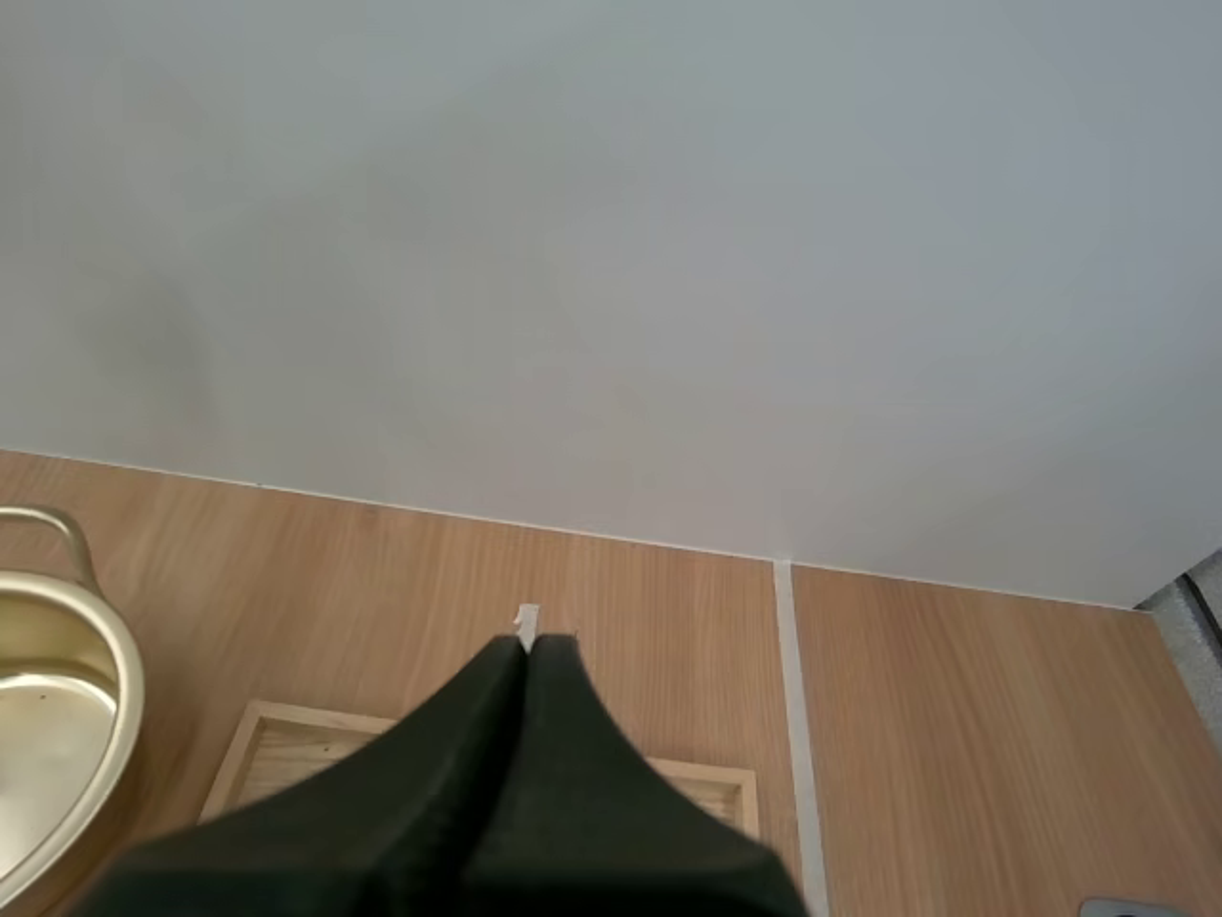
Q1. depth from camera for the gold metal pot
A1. 37.4 centimeters

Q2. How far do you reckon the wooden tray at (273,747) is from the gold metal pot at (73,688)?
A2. 10.9 centimeters

